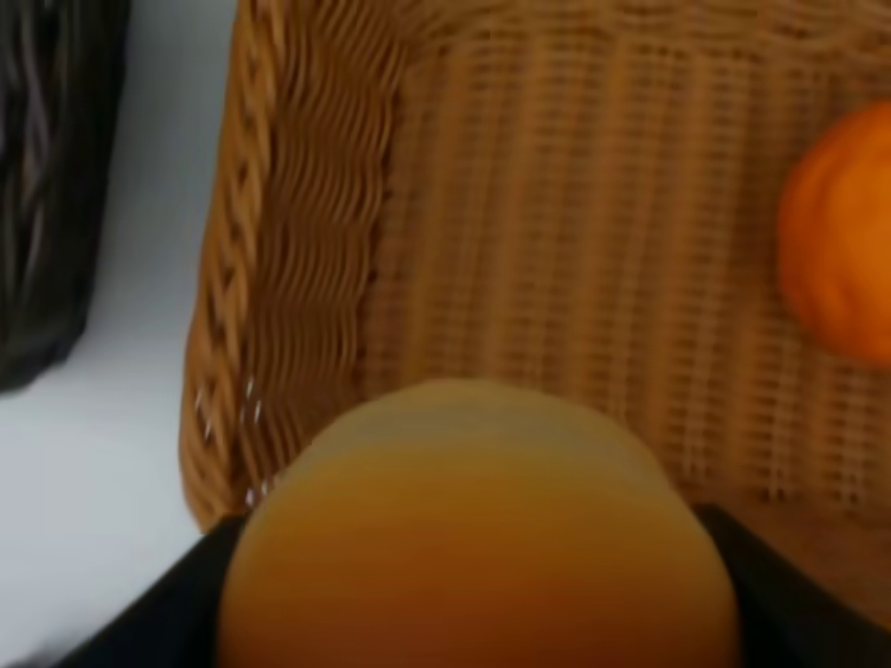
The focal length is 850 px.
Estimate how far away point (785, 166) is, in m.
0.252
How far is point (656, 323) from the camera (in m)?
0.255
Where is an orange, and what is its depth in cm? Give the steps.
Location: (837, 198)
Endpoints: (834, 125), (834, 351)
Size in pixels = 351 − 125 = 226 px
Real size ≈ 5.8 cm
Depth = focal length × real size ÷ size in pixels = 850 × 5.8 ÷ 226 = 21.8 cm
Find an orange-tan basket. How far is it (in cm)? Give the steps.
Location: (515, 191)
Endpoints: (195, 312), (784, 312)
Size in pixels = 784 − 195 = 589 px
Real size ≈ 16.7 cm
Depth = focal length × real size ÷ size in pixels = 850 × 16.7 ÷ 589 = 24.1 cm
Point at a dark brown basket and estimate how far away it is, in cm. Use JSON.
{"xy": [60, 45], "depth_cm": 23.5}
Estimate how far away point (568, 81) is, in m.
0.255
